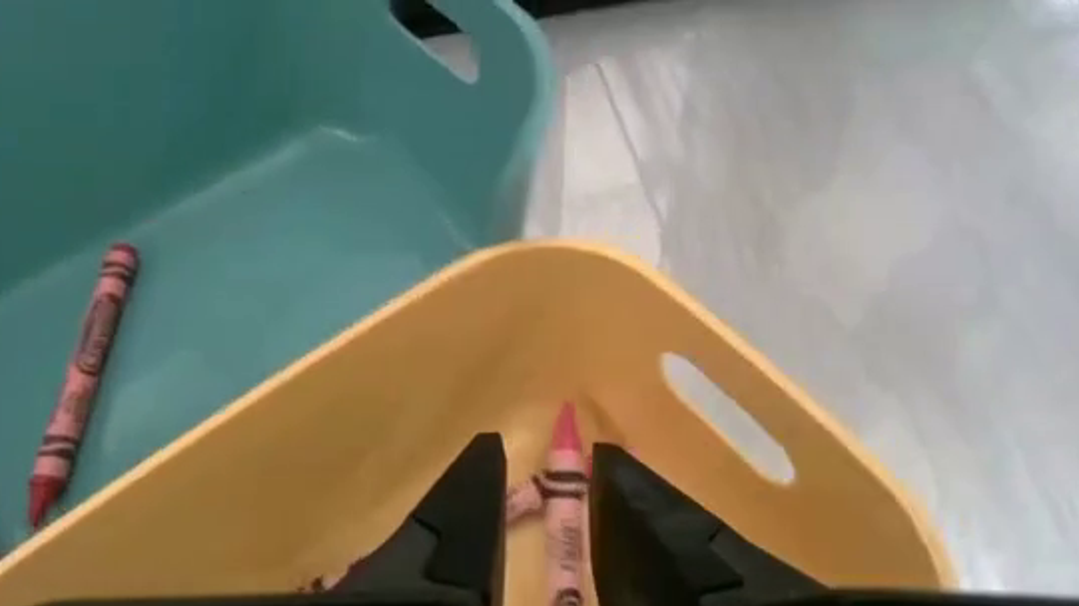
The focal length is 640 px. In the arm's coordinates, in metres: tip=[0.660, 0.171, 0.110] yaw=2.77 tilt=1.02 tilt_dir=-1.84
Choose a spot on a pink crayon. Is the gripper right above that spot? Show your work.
Pink crayon: pixel (563, 549)
Spot straight below the gripper: (568, 569)
Error right in the picture ≈ 0.000 m
Error up in the picture ≈ 0.003 m
Picture right, in the arm's axes = (cos(yaw), sin(yaw)) = (cos(2.77), sin(2.77)) = (-0.932, 0.363)
Picture up, in the arm's axes = (-sin(yaw), cos(yaw)) = (-0.363, -0.932)
Move = error right × picture right + error up × picture up = 0.000 × (-0.932, 0.363) + 0.003 × (-0.363, -0.932) = (-0.001, -0.003) m
Goal = tip + move = (0.660, 0.171) + (-0.001, -0.003) = (0.659, 0.168) m
Distance to move = √((-0.001)² + (-0.003)²) = 0.003 m
Lined up (within 0.02 m)? 0.003 < 0.02, so yes
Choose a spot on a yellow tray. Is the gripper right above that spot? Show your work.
Yellow tray: pixel (800, 431)
Spot straight below the gripper: (568, 569)
Error right in the picture ≈ 0.043 m
Error up in the picture ≈ 0.005 m
Picture right, in the arm's axes = (cos(yaw), sin(yaw)) = (cos(2.77), sin(2.77)) = (-0.932, 0.363)
Picture up, in the arm's axes = (-sin(yaw), cos(yaw)) = (-0.363, -0.932)
Move = error right × picture right + error up × picture up = 0.043 × (-0.932, 0.363) + 0.005 × (-0.363, -0.932) = (-0.042, 0.011) m
Goal = tip + move = (0.660, 0.171) + (-0.042, 0.011) = (0.618, 0.182) m
Distance to move = √((-0.042)² + 0.011²) = 0.043 m
Lined up (within 0.02 m)? 0.043 ≥ 0.02, so no
